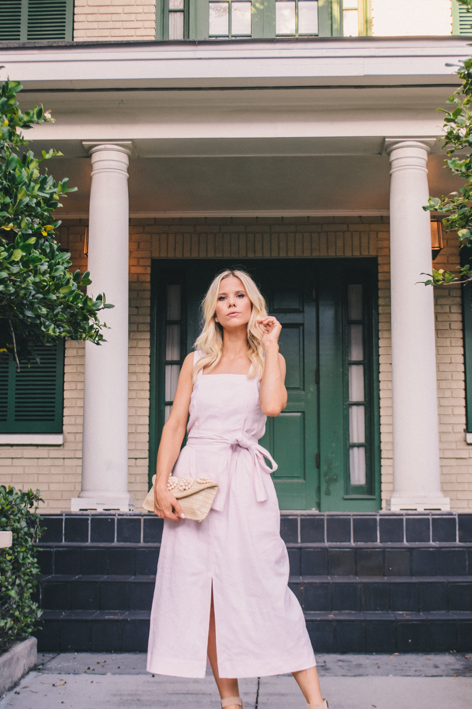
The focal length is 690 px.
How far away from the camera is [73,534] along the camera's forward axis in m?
4.78

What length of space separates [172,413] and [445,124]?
190cm

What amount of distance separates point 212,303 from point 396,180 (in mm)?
3140

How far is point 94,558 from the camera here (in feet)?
15.3

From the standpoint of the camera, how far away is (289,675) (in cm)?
378

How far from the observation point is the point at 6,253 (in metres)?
2.63

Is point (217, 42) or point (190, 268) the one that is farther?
point (190, 268)

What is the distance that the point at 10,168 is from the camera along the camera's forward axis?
278cm

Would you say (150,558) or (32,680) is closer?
(32,680)

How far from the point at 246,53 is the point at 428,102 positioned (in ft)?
4.85

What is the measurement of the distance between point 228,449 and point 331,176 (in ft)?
13.8

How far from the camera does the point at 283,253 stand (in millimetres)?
7050

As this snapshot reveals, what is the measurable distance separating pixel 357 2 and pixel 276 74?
8.18 ft

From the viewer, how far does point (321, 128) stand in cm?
547

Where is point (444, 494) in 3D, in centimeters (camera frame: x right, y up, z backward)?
(204, -137, -678)

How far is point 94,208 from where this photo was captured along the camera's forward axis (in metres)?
5.41

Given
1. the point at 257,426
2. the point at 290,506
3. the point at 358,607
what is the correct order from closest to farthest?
1. the point at 257,426
2. the point at 358,607
3. the point at 290,506

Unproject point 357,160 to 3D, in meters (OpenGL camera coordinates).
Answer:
(1.06, 1.69, -5.99)

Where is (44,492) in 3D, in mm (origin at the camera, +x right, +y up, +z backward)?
(-1904, -1373, -6832)

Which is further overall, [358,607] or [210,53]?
[210,53]

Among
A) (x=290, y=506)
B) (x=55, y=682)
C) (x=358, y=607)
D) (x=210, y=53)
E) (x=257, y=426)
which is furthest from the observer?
(x=290, y=506)

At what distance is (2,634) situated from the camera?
363cm

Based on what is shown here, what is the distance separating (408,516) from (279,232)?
3373mm
